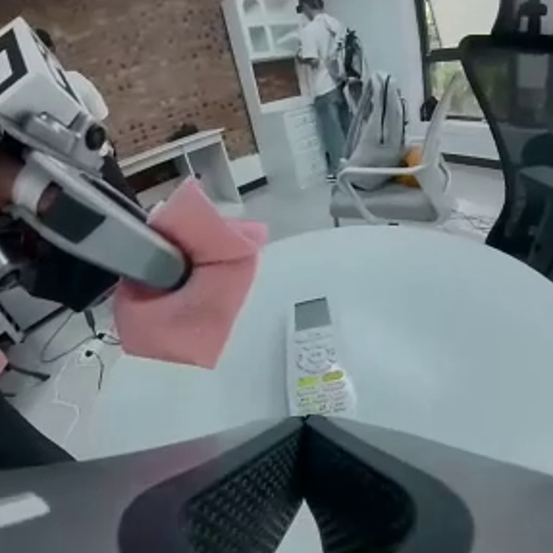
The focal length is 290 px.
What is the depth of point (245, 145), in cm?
297.4
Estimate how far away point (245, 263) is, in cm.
16.1
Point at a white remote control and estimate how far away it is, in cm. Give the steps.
Position in the image: (315, 351)
Edges: (286, 357), (342, 357)
Apparent span = 342 - 286 = 56 px
Physical span ≈ 4.8 cm
Depth = focal length · physical span / apparent span = 290 · 4.8 / 56 = 24.9 cm
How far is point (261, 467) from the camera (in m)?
0.08
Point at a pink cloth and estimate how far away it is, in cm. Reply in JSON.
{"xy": [201, 293], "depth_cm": 15.3}
